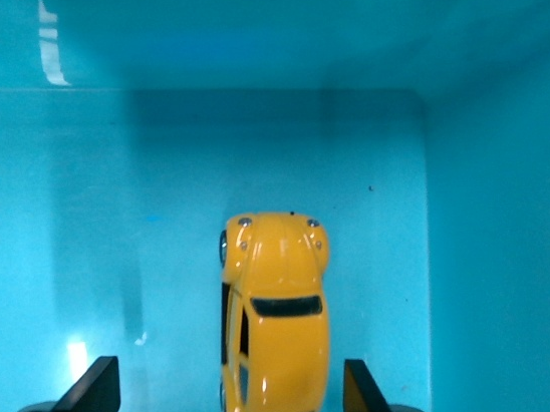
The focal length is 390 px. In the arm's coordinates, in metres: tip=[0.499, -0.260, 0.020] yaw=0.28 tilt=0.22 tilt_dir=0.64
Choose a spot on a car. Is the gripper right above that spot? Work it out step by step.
Car: pixel (274, 330)
Spot straight below the gripper: (231, 357)
Gap right in the image ≈ 0.017 m
Gap up in the image ≈ 0.016 m
Image right, in the arm's axes = (cos(yaw), sin(yaw)) = (cos(0.28), sin(0.28)) = (0.961, 0.276)
Image up, in the arm's axes = (-sin(yaw), cos(yaw)) = (-0.276, 0.961)
Move = gap right · image right + gap up · image up = 0.017 · (0.961, 0.276) + 0.016 · (-0.276, 0.961) = (0.012, 0.020) m
Target = tip + move = (0.499, -0.260) + (0.012, 0.020) = (0.511, -0.240) m
Length of the move = √(0.012² + 0.020²) = 0.023 m
Lined up (within 0.02 m)? 0.023 ≥ 0.02, so no
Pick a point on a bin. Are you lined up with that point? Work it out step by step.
Bin: pixel (88, 236)
Spot straight below the gripper: (231, 357)
Gap right in the image ≈ -0.066 m
Gap up in the image ≈ 0.055 m
Image right, in the arm's axes = (cos(yaw), sin(yaw)) = (cos(0.28), sin(0.28)) = (0.961, 0.276)
Image up, in the arm's axes = (-sin(yaw), cos(yaw)) = (-0.276, 0.961)
Move = gap right · image right + gap up · image up = -0.066 · (0.961, 0.276) + 0.055 · (-0.276, 0.961) = (-0.079, 0.035) m
Target = tip + move = (0.499, -0.260) + (-0.079, 0.035) = (0.420, -0.225) m
Length of the move = √((-0.079)² + 0.035²) = 0.086 m
Lined up (within 0.02 m)? 0.086 ≥ 0.02, so no
